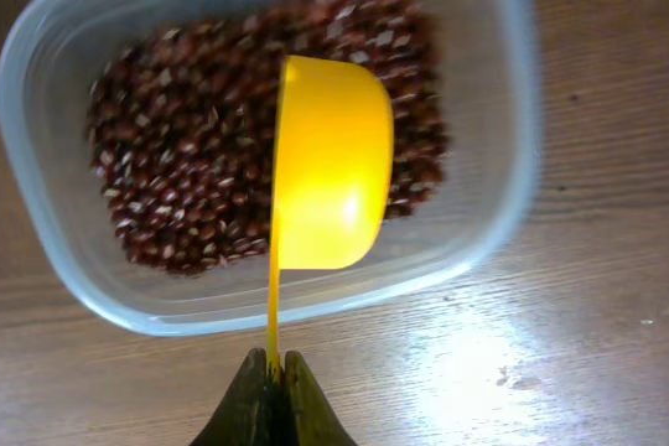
(1) What's the fingertip-to-target distance if the target is the yellow scoop at (x=335, y=143)?
Solution: ~6.0 centimeters.
